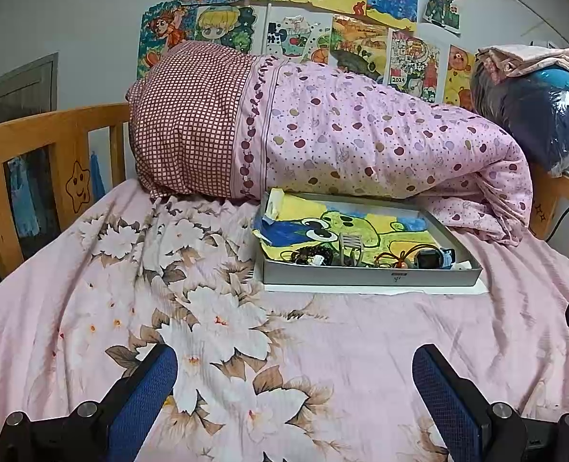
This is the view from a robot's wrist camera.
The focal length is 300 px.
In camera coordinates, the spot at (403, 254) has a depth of 413 mm.
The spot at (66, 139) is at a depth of 406 mm.
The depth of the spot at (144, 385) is 79 mm.
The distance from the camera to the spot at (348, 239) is 390 mm.
